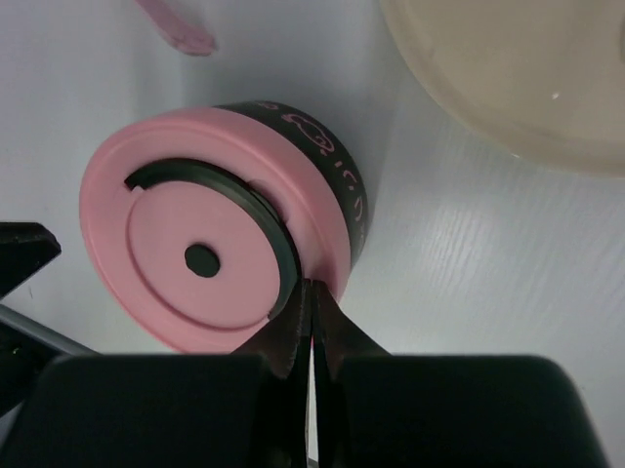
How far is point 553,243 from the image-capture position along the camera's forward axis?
0.577ft

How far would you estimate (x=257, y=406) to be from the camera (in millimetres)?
35

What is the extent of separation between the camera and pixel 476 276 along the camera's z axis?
0.647 feet

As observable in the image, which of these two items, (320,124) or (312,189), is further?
(320,124)

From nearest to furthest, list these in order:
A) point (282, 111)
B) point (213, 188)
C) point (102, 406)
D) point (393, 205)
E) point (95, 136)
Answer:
point (102, 406), point (213, 188), point (282, 111), point (393, 205), point (95, 136)

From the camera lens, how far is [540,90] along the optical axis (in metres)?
0.147

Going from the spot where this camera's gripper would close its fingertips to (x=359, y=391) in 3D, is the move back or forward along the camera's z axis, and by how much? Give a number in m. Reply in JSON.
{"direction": "back", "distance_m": 0.116}

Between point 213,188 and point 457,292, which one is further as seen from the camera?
point 457,292

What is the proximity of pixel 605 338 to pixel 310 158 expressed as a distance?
0.169m

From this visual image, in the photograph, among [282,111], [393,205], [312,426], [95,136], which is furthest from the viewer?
[95,136]

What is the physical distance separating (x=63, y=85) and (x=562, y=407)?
31.1cm

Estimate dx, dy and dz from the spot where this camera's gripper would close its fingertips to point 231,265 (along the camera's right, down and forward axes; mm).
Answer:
(-32, -8, 5)

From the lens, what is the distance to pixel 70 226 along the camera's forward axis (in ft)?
1.026

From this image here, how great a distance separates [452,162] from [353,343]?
12.4 cm

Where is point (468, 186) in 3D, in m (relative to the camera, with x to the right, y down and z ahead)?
(0.072, -0.024, 0.180)

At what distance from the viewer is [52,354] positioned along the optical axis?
41.1cm

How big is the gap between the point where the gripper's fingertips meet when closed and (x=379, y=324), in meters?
0.100

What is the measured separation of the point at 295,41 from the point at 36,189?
0.259 meters

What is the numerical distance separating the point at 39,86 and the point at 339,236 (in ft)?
0.826

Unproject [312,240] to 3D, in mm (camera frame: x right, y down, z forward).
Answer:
(-2, 1, 137)

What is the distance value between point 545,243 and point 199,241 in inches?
6.14

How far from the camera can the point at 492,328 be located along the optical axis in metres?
0.206

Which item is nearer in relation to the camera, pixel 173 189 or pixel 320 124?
pixel 173 189

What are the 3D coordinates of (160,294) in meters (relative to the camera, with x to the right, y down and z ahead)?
(-0.073, 0.027, 0.179)

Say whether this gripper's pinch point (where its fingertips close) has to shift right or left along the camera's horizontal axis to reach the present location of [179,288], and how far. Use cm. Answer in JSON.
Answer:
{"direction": "left", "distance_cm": 6.0}

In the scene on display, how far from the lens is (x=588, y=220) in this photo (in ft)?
0.546

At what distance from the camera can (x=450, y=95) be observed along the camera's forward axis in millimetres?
157
